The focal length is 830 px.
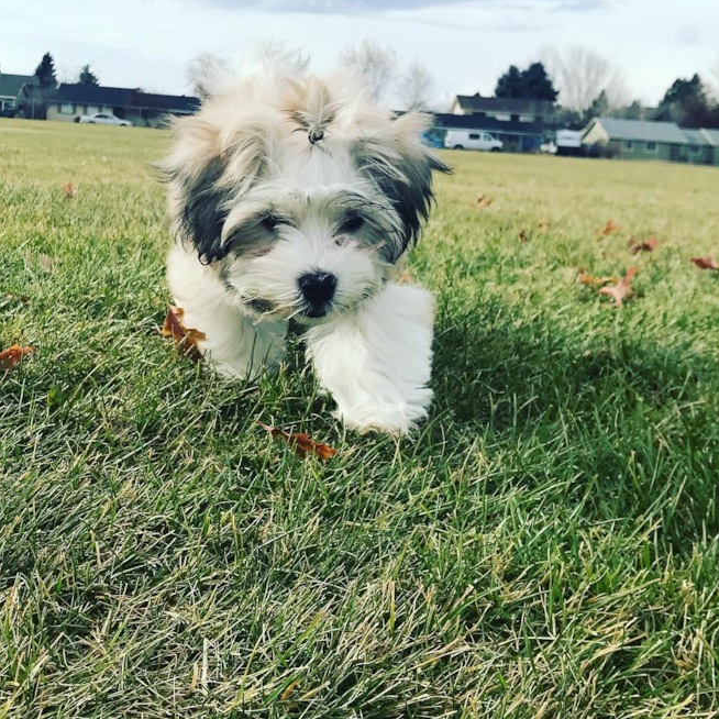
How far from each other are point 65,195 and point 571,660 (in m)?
6.30

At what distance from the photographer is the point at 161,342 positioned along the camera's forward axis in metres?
3.20

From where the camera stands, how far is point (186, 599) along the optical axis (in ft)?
6.28

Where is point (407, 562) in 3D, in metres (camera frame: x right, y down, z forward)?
(0.12, 0.50, 2.13)

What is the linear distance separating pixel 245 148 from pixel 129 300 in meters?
0.99

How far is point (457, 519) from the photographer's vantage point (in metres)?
2.32

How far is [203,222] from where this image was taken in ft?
10.3

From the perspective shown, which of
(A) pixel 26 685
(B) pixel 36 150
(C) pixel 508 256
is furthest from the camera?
(B) pixel 36 150

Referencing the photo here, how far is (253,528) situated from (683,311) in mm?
3426

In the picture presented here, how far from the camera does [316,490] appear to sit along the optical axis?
7.62 feet

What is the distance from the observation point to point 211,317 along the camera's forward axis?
322 cm

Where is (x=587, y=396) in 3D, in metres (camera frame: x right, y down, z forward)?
(0.90, 0.14, 3.39)

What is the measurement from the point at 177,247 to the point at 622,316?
2420mm

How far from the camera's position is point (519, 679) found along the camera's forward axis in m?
1.82

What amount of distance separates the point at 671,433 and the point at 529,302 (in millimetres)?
1710

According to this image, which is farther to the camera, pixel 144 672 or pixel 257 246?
pixel 257 246

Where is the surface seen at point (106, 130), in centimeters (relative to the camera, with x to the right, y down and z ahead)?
(-704, -637, 2240)

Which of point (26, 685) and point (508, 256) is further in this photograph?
point (508, 256)

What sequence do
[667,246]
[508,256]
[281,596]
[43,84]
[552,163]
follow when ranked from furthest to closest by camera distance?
[552,163] → [43,84] → [667,246] → [508,256] → [281,596]

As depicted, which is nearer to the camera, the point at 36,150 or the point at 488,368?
the point at 488,368

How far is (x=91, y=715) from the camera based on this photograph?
1.60 m

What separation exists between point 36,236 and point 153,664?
3557 millimetres

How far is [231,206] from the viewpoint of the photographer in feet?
9.92
